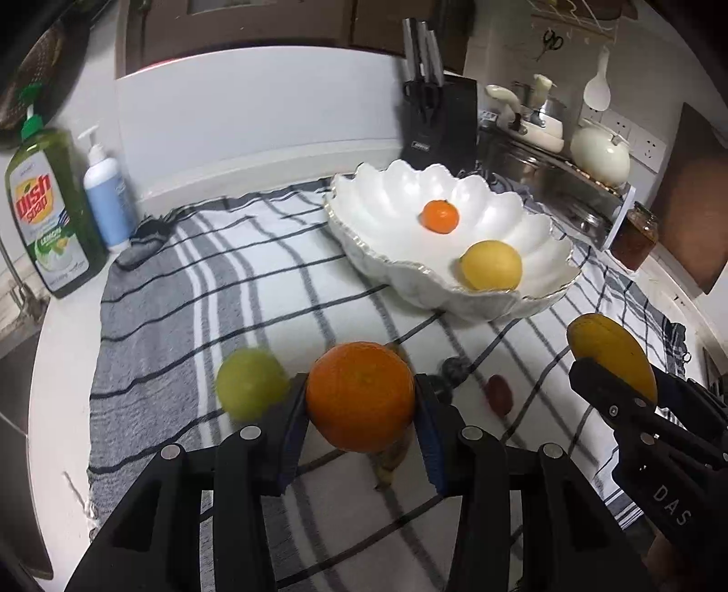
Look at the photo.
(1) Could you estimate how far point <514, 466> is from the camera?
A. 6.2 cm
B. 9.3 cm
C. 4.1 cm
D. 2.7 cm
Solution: A.
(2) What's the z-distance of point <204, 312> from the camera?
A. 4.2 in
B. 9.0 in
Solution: B.
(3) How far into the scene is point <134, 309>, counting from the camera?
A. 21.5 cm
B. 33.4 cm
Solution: A.
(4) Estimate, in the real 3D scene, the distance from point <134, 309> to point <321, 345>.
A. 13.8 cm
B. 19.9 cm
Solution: B.
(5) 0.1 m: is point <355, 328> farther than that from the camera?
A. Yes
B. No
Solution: A.
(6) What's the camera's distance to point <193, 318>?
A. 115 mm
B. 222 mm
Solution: B.
